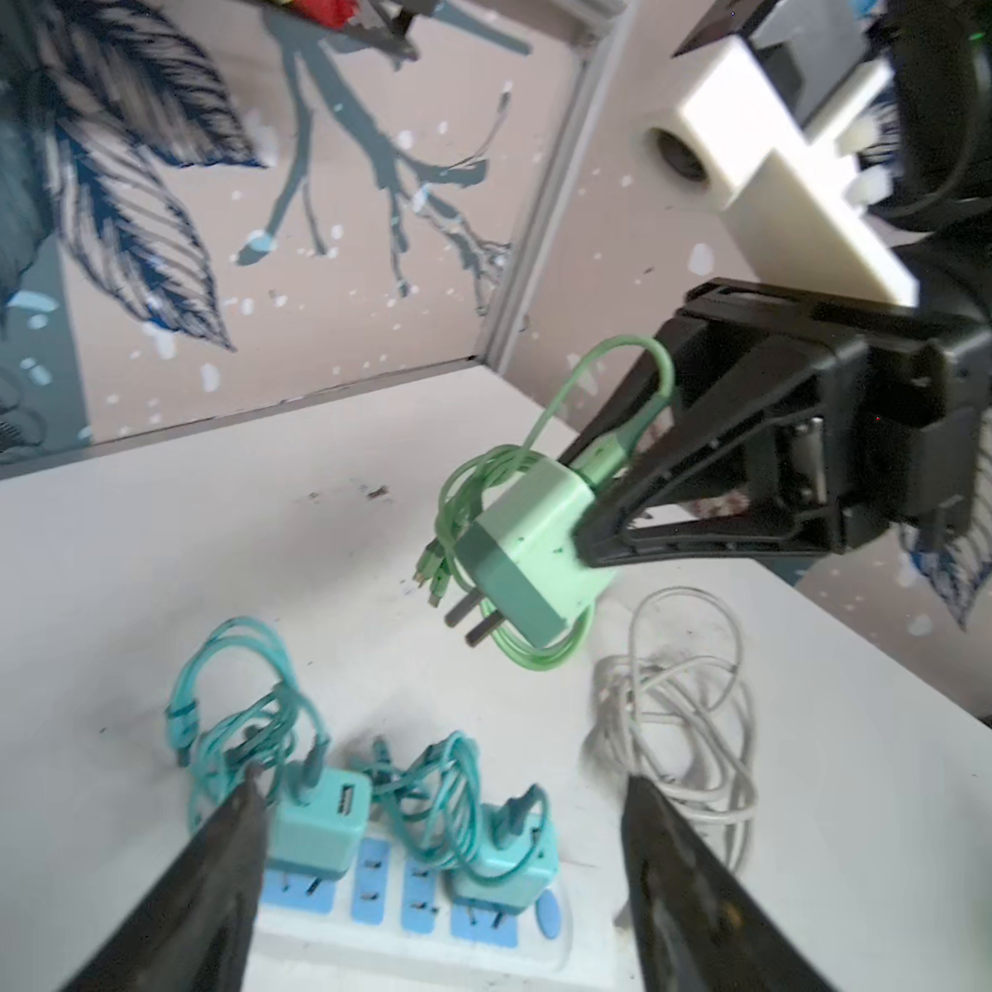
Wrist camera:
| L/R offset from the fingertips to the white power strip at (313, 932) | 2 in left |
| forward distance from the gripper tips along the gripper's axis to the white power strip at (313, 932) | 3 in |
| Camera frame vertical offset sign from the tool axis for the white power strip at (313, 932) | down |
